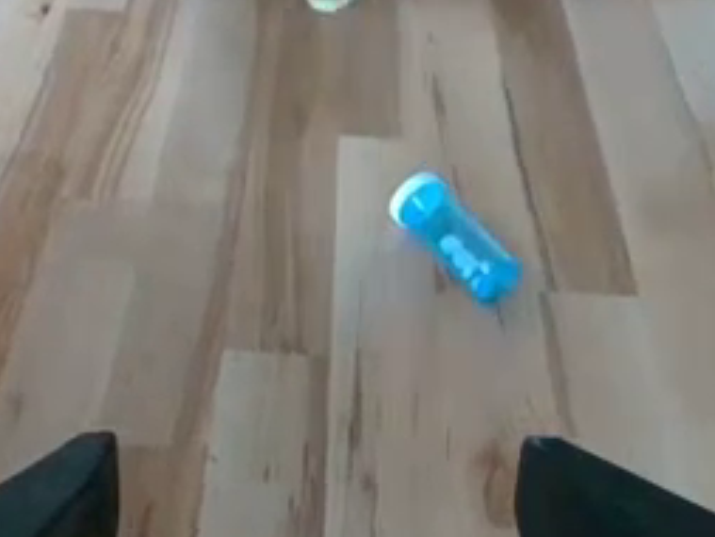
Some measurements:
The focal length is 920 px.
Is it more than 50 centimeters from the camera to the point at (x=377, y=459)? Answer yes or no.
no
How far does the camera sit from the blue bottle at (x=456, y=244)?
41.0 centimeters
What's nearer the camera in this picture, the point at (x=128, y=306) or the point at (x=538, y=507)?
the point at (x=538, y=507)
What's the depth to the point at (x=430, y=368)?
37.8 centimeters
